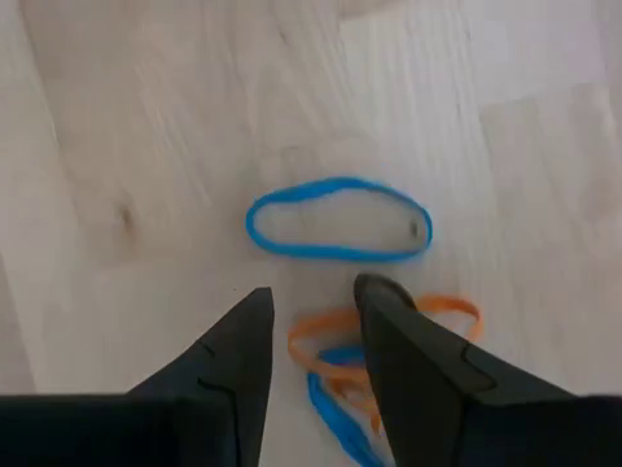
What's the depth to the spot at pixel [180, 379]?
6 cm
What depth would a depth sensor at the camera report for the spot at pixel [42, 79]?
19 cm
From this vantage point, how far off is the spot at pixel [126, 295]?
19 cm
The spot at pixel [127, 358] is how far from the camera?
20 cm
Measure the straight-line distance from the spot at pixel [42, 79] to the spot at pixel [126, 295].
11 cm
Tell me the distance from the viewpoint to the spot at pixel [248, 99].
18 cm
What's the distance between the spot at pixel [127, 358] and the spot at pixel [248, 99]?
14 cm
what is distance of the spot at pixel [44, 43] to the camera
19 cm
